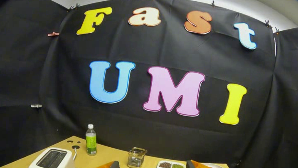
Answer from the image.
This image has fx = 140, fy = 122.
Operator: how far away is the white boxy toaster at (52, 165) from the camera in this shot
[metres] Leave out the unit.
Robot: 0.276
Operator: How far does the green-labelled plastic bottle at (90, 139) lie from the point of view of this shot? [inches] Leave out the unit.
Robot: 25.2
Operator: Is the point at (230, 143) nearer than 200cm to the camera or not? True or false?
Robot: true
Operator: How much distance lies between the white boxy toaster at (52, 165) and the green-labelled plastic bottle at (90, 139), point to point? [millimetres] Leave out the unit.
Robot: 370
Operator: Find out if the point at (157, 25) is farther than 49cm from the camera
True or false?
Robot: true
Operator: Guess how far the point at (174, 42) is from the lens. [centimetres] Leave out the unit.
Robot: 84.7
